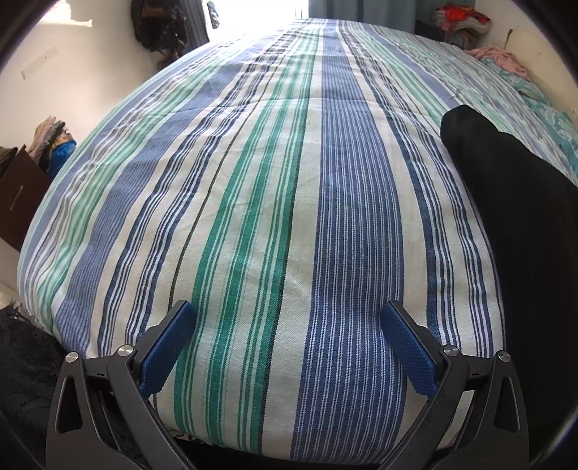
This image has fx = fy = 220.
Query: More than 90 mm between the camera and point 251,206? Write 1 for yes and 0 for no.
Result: 1
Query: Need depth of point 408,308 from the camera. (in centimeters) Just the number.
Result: 9.8
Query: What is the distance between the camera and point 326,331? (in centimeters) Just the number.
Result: 9.7
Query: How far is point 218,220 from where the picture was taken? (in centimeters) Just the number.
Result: 13.6
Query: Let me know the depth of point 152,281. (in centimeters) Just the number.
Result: 11.8
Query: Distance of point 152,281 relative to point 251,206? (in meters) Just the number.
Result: 0.079
